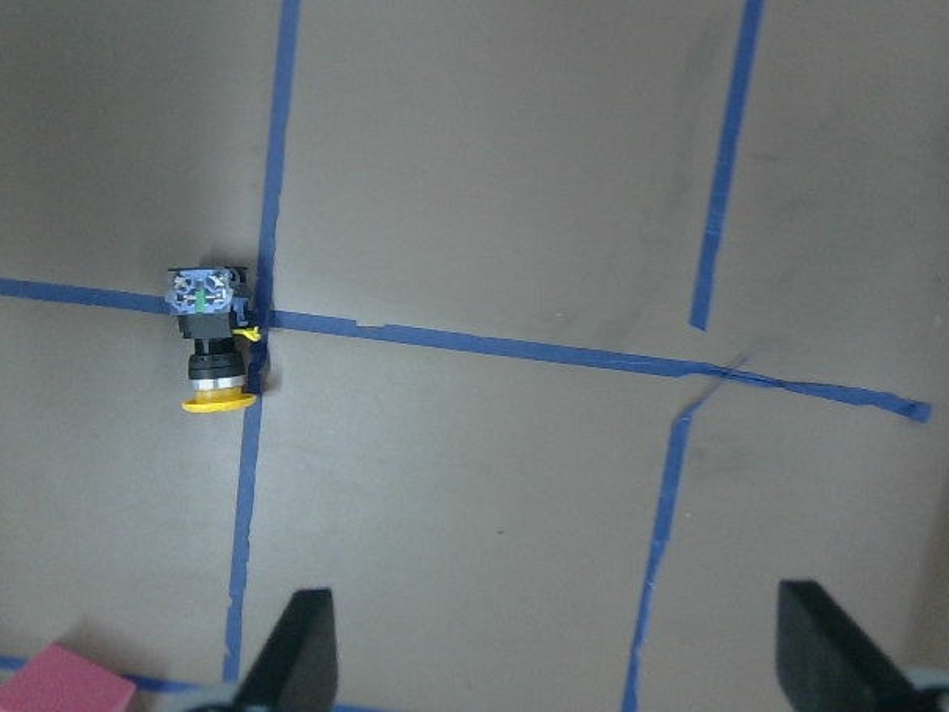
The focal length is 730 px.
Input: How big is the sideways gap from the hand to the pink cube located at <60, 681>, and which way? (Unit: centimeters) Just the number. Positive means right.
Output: -26.9
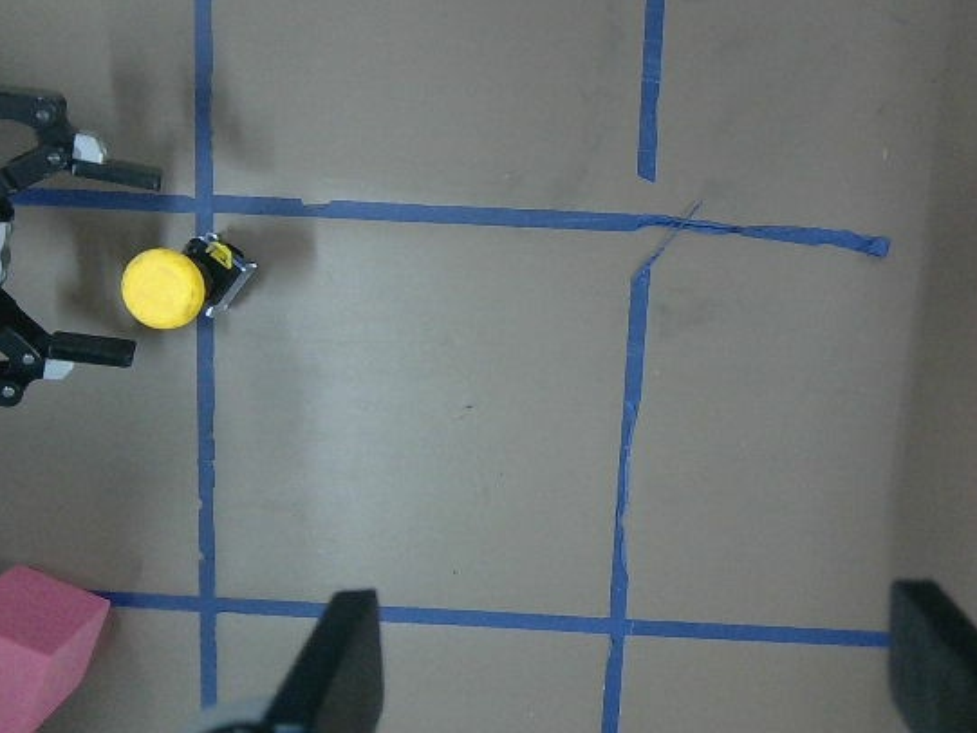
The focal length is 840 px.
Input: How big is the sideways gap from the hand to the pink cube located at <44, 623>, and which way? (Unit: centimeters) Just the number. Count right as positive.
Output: -30.5
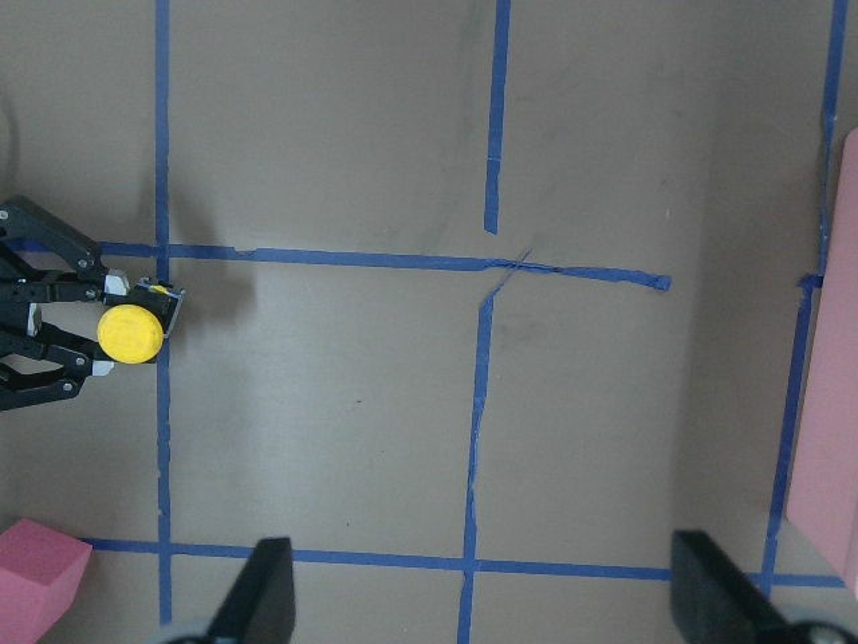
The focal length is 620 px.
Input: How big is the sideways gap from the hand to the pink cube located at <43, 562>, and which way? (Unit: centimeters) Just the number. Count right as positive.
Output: -30.5
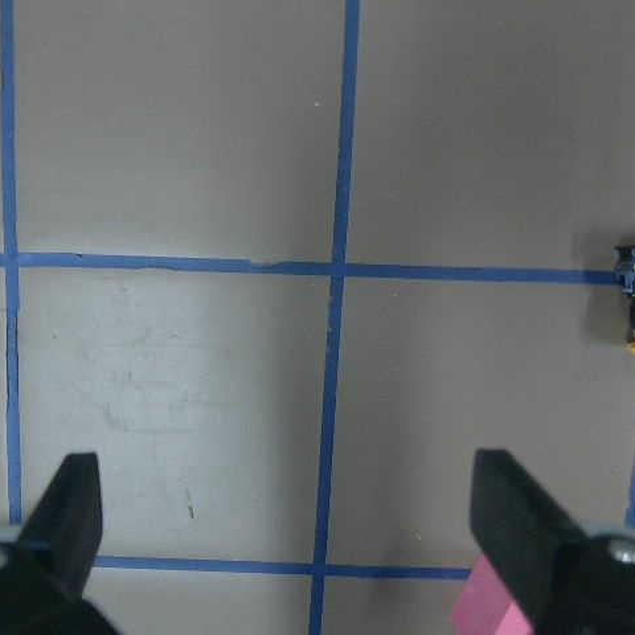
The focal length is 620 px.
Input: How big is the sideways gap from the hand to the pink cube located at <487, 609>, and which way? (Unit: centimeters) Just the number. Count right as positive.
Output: 16.2
